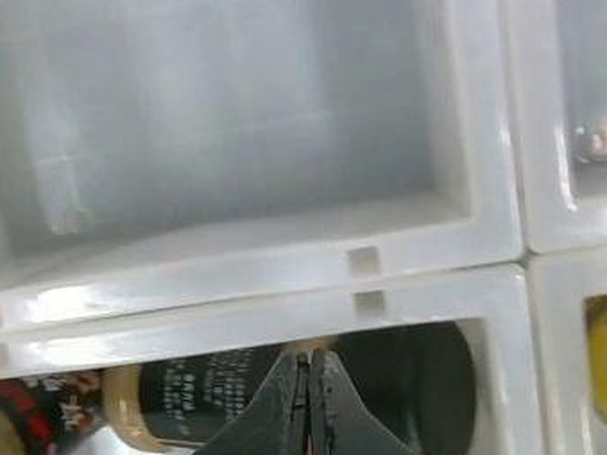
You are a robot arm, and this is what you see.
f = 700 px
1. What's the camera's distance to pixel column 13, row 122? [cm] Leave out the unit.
23.3
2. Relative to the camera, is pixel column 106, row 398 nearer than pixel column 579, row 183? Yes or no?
No
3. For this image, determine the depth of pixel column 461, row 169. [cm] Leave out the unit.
16.1
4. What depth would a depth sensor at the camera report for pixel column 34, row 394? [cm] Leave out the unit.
18.2
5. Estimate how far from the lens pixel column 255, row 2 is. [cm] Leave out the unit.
22.4
